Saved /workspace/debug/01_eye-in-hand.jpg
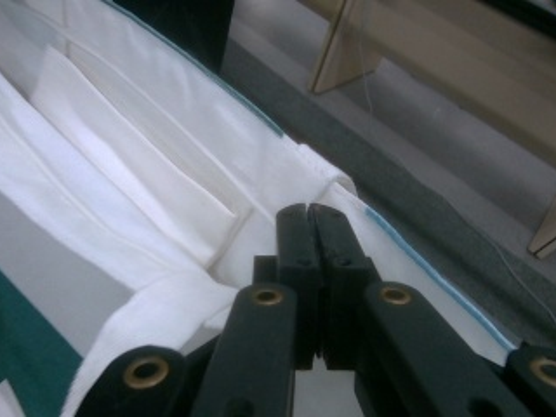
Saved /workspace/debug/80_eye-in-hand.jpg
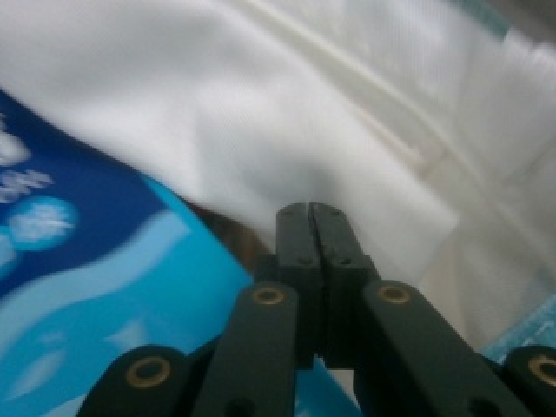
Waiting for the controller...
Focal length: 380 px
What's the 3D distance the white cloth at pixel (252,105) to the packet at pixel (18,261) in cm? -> 8.3 centimeters.
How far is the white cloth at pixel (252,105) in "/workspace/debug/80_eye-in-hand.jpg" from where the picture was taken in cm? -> 11.6 centimeters.
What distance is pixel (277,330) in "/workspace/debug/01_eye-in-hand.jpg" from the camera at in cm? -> 6.0 centimeters.
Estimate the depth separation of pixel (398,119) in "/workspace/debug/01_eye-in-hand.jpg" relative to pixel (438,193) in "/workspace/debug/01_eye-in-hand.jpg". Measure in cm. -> 32.1 centimeters.
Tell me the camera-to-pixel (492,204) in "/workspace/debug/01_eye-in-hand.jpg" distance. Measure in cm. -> 190.8 centimeters.
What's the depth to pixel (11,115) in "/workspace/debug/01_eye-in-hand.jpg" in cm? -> 18.2 centimeters.
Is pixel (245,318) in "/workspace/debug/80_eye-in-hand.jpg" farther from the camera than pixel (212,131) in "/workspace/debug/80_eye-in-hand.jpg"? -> No.
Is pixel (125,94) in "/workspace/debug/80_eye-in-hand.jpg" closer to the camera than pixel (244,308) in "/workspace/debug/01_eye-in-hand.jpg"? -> No.
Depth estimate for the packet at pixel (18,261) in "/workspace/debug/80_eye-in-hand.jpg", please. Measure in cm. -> 10.7 centimeters.
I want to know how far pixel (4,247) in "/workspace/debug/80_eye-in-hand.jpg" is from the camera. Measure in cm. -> 10.8 centimeters.
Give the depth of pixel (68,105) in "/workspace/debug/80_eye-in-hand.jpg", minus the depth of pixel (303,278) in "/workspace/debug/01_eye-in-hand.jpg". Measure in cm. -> 4.9 centimeters.
